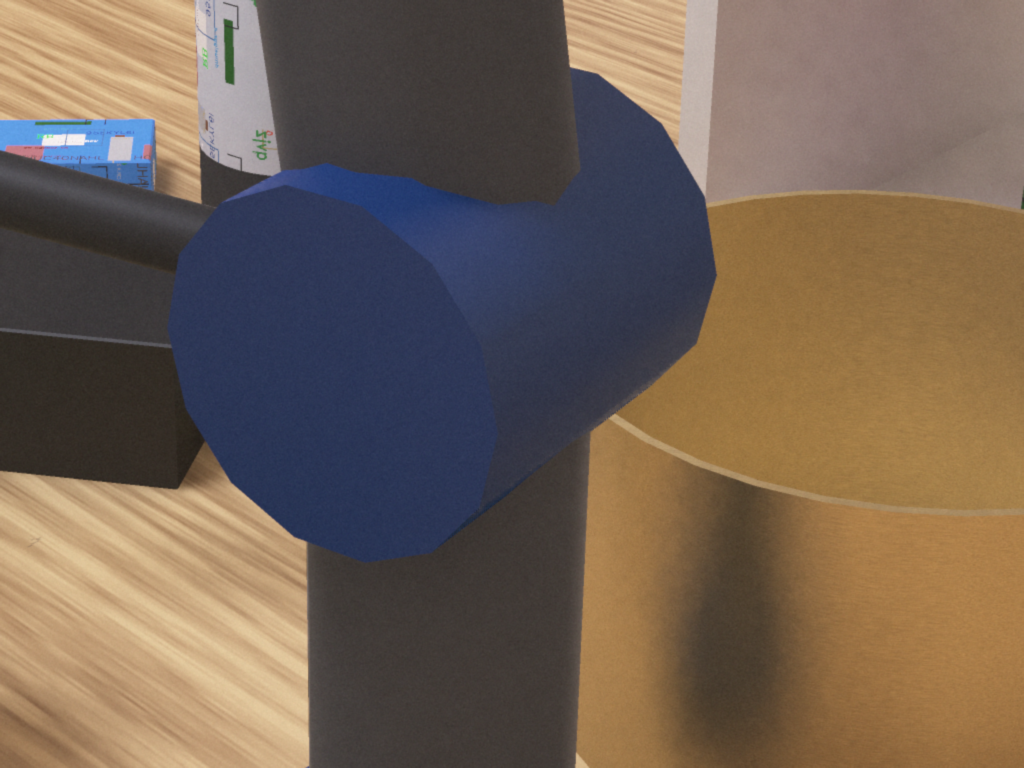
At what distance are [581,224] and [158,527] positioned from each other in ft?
1.101

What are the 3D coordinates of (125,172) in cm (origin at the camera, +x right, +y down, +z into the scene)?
(-15.7, -8.6, 105.8)

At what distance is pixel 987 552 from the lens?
25.25 inches

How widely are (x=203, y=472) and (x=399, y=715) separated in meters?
0.307

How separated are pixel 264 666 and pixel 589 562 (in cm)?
12.3

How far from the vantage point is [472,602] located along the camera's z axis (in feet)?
1.869

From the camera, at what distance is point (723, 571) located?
663mm

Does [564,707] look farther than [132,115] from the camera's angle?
No

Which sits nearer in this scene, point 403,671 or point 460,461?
point 460,461

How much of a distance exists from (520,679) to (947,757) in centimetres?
14.4

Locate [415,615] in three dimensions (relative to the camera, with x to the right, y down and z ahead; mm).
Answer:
(-21, 51, 571)

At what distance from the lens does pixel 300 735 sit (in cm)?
74.4

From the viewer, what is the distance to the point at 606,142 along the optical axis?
56.3cm

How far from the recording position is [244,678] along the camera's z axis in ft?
2.523

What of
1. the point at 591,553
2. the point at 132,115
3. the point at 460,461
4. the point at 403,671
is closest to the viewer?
the point at 460,461

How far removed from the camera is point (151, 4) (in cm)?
128.8

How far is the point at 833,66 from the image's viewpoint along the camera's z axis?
1016 mm

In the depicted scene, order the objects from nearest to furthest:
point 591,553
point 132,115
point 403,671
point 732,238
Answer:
point 403,671 < point 591,553 < point 732,238 < point 132,115

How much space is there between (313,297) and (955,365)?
0.350m

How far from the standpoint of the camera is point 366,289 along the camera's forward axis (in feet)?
1.709

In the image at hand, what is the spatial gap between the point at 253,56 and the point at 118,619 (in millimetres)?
269

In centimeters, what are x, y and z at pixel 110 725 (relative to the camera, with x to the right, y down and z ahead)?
(-11.5, 9.8, 74.6)

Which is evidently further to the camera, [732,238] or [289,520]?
[732,238]
